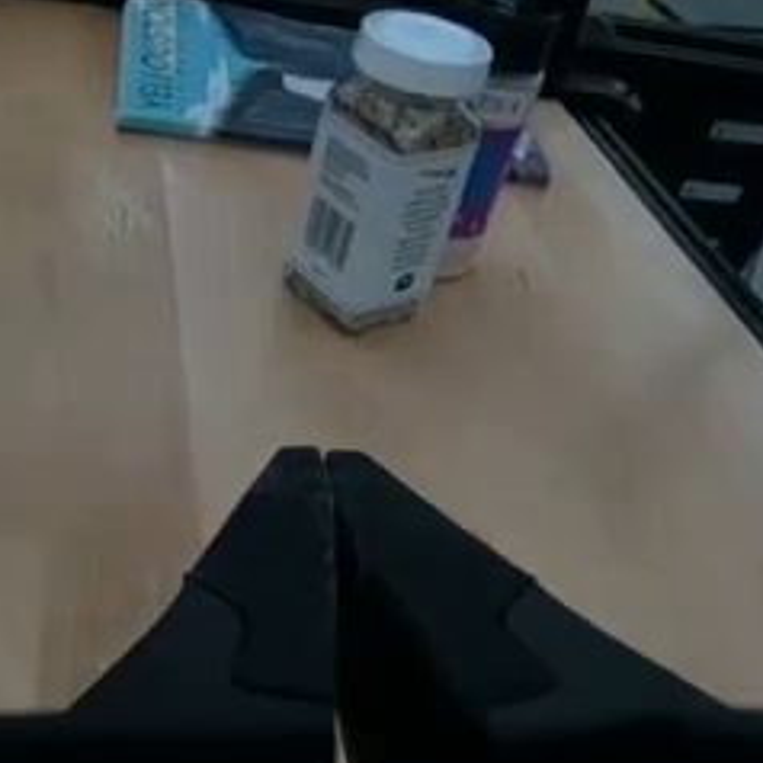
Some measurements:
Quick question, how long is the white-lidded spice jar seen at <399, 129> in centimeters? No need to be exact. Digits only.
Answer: 11
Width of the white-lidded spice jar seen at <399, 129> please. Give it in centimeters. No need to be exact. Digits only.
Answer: 5
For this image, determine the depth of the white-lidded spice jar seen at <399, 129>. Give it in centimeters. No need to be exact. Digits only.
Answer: 34
